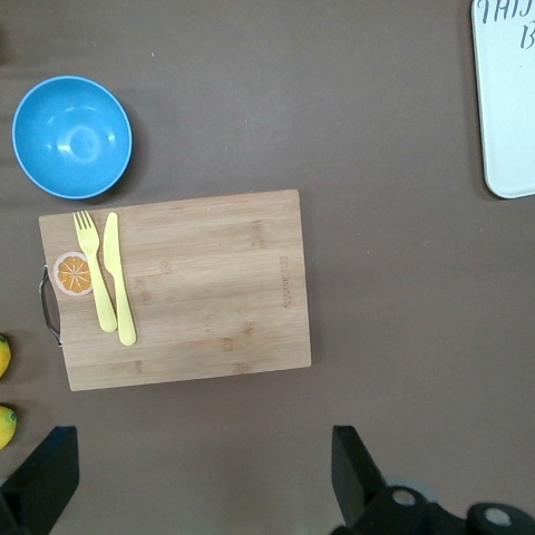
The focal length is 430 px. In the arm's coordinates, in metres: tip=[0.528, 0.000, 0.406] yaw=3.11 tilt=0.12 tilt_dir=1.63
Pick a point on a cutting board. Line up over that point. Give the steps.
Cutting board: pixel (213, 266)
Where the gripper would land: (221, 256)
Gap right in the image ~ -0.011 m
Gap up in the image ~ -0.013 m
Image right, in the arm's axes = (cos(yaw), sin(yaw)) = (cos(3.11), sin(3.11)) = (-1.000, 0.032)
Image up, in the arm's axes = (-sin(yaw), cos(yaw)) = (-0.032, -1.000)
Move = gap right * image right + gap up * image up = -0.011 * (-1.000, 0.032) + (-0.013) * (-0.032, -1.000) = (0.011, 0.013) m
Target = tip + move = (0.528, 0.000) + (0.011, 0.013) = (0.539, 0.013) m
Length of the move = sqrt(0.011**2 + 0.013**2) = 0.017 m
Lined up already (within 0.02 m)? 0.017 < 0.02, so yes
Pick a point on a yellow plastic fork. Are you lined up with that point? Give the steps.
Yellow plastic fork: pixel (89, 240)
Where the gripper would land: (221, 256)
Gap right in the image ~ -0.164 m
Gap up in the image ~ 0.025 m
Image right, in the arm's axes = (cos(yaw), sin(yaw)) = (cos(3.11), sin(3.11)) = (-1.000, 0.032)
Image up, in the arm's axes = (-sin(yaw), cos(yaw)) = (-0.032, -1.000)
Move = gap right * image right + gap up * image up = -0.164 * (-1.000, 0.032) + 0.025 * (-0.032, -1.000) = (0.163, -0.030) m
Target = tip + move = (0.528, 0.000) + (0.163, -0.030) = (0.691, -0.030) m
Length of the move = sqrt(0.163**2 + (-0.030)**2) = 0.166 m
Lined up (within 0.02 m)? 0.166 >= 0.02, so no
